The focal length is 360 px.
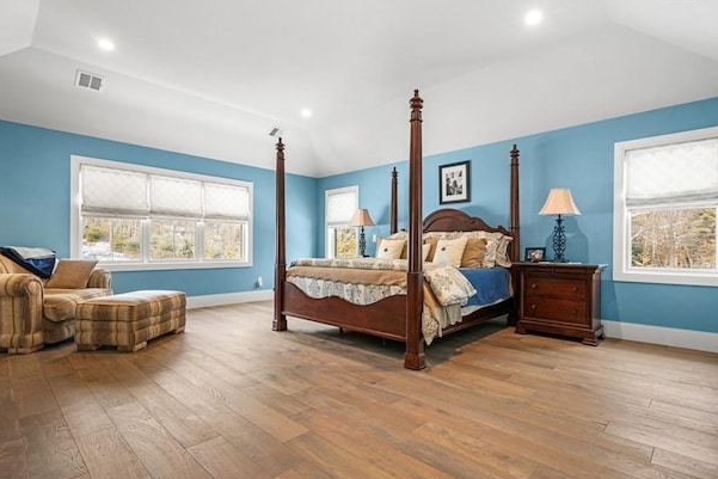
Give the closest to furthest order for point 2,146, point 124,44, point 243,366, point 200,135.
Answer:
point 243,366, point 124,44, point 2,146, point 200,135

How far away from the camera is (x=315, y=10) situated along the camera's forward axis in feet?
9.57

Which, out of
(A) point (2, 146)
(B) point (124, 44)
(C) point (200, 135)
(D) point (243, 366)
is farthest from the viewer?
(C) point (200, 135)

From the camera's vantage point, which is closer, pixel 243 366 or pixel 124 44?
pixel 243 366

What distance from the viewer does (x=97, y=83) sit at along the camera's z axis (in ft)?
13.2

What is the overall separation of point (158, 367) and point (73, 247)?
275cm

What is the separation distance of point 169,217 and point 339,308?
332 centimetres

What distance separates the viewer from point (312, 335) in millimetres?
3892

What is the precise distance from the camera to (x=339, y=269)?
3550 millimetres

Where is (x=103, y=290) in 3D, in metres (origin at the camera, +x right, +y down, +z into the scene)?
(-2.84, 0.57, 4.07)

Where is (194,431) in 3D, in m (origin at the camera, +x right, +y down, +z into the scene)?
(-0.83, 0.98, 1.84)

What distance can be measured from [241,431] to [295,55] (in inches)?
130

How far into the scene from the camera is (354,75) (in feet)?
13.1

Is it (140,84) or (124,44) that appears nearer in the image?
(124,44)

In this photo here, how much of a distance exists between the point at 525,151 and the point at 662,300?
2168 mm

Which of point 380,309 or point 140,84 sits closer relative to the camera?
point 380,309

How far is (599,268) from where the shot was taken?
139 inches

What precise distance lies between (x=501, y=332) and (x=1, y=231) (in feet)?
18.7

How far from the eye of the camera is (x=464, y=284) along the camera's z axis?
3207 millimetres

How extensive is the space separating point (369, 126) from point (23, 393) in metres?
4.70

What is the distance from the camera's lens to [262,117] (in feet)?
17.6

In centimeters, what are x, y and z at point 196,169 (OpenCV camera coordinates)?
(-248, -108, 557)

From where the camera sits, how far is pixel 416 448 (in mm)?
1676
